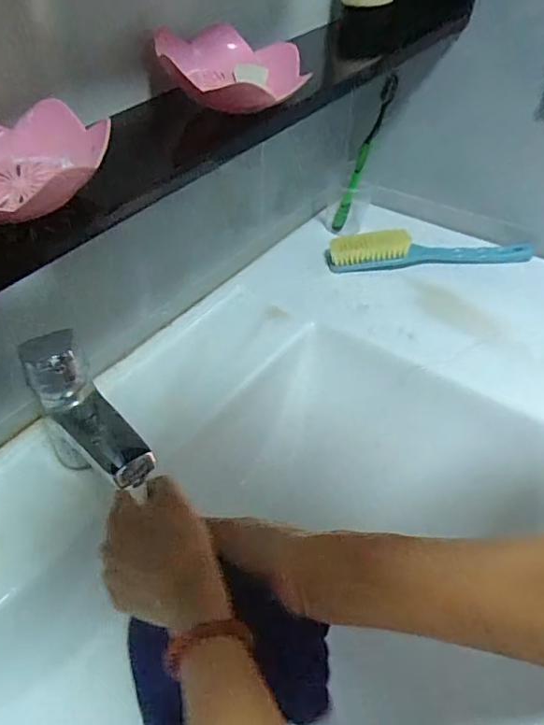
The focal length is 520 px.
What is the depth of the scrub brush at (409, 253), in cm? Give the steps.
Edge pixels: (326, 258), (531, 246)
True size across the view ≈ 24.2 cm
Size in pixels = √((531 - 326)² + (258 - 246)²) = 205 px
Distance = focal length × true size / size in pixels = 520 × 24.2 / 205 = 61.4 cm
